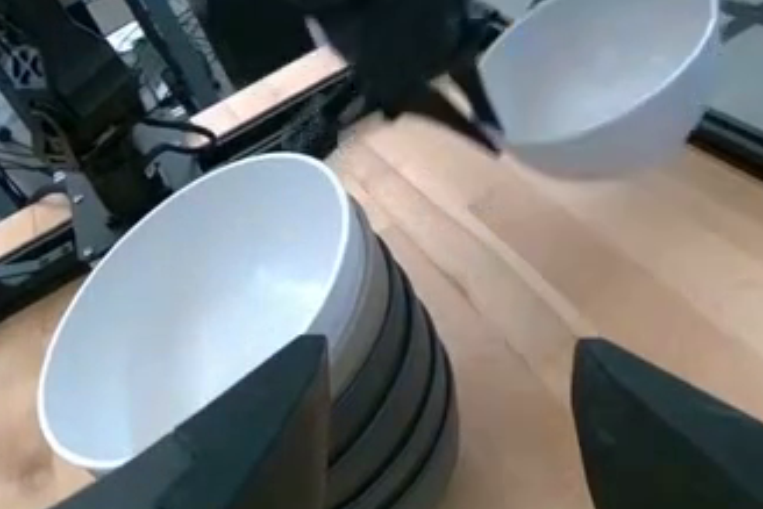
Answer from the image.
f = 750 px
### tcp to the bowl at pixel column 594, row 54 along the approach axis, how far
39.0 centimetres

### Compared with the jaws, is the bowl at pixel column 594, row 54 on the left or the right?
right

